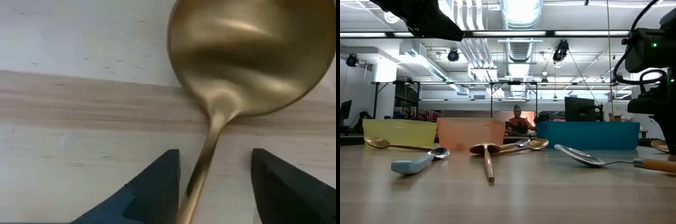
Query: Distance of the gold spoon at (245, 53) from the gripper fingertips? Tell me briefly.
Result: About 1.7 inches straight-line.
